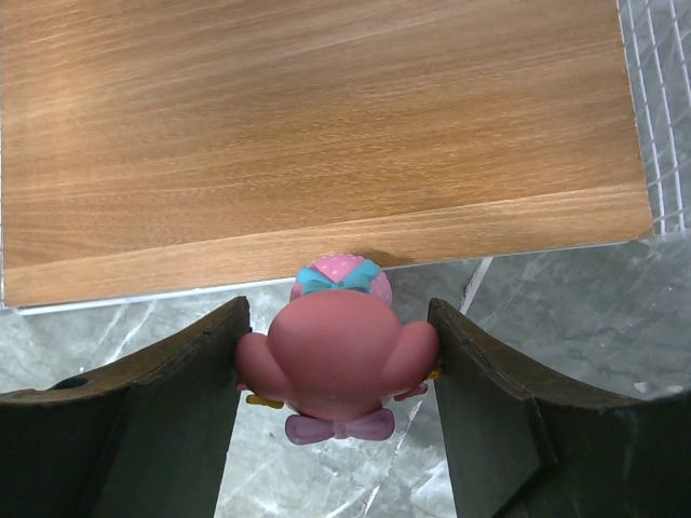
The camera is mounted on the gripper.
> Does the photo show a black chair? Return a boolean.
False
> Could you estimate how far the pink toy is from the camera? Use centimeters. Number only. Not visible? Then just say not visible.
10.9
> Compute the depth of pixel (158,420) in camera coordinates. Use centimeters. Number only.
8.0
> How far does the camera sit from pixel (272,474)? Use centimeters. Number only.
18.7
